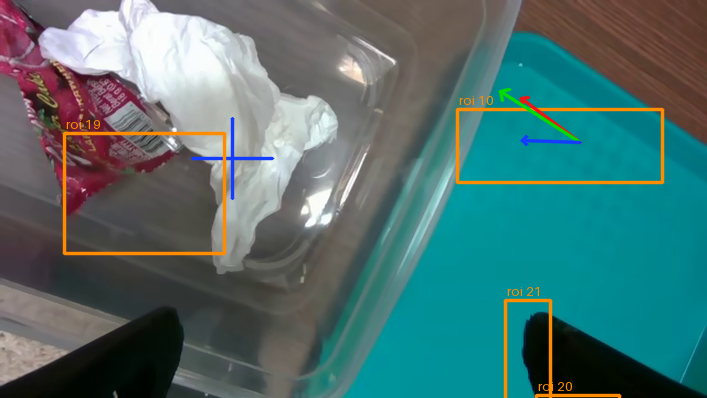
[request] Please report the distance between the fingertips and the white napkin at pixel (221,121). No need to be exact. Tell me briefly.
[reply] 11 centimetres in a straight line.
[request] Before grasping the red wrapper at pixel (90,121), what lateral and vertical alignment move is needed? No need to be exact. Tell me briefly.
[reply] Go 12 centimetres to the left and 3 centimetres up.
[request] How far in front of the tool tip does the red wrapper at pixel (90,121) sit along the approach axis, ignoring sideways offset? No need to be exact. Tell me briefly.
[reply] Close to 10 centimetres.
